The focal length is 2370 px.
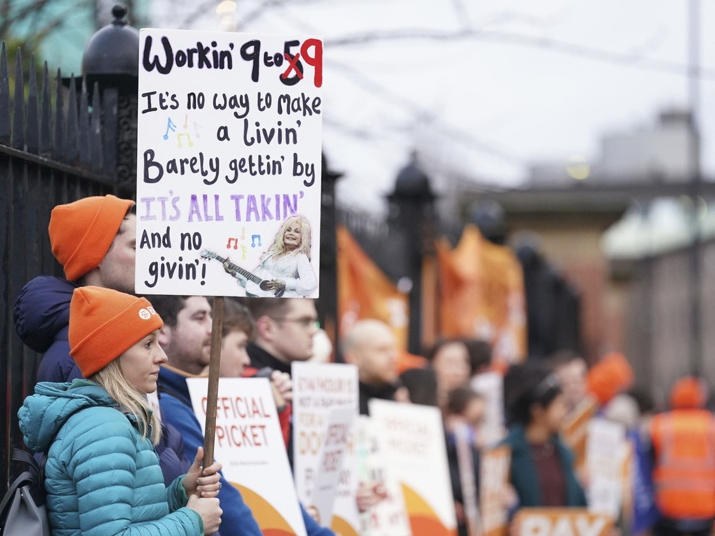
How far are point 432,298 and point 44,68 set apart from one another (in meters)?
13.9

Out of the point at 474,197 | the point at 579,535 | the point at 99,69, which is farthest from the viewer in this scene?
the point at 474,197

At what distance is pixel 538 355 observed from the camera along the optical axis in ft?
124

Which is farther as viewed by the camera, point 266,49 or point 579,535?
point 579,535

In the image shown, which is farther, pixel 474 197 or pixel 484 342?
pixel 474 197

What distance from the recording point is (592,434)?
21.5m

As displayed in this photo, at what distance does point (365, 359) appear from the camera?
13.8m

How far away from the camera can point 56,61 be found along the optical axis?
1743cm

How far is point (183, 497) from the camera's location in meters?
7.72

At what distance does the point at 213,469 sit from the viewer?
7.66 metres

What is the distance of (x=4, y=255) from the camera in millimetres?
9067

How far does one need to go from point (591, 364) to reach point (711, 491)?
39.7 meters

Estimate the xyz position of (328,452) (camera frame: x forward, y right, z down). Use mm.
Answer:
(10960, -133, 853)

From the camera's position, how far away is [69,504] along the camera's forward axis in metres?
6.94

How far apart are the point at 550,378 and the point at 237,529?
27.9 feet

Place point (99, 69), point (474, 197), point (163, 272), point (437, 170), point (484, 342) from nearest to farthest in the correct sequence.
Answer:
1. point (163, 272)
2. point (99, 69)
3. point (484, 342)
4. point (437, 170)
5. point (474, 197)

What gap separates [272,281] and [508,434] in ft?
28.2

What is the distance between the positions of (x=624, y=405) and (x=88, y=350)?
2012 centimetres

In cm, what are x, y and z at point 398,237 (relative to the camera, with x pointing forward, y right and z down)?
(2133, 37, -27)

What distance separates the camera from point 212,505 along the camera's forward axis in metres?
7.56

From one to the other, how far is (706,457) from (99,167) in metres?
12.7

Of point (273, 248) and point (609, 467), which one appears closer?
point (273, 248)

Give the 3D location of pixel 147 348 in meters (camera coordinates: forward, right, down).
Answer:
(7.47, -0.66, 0.25)
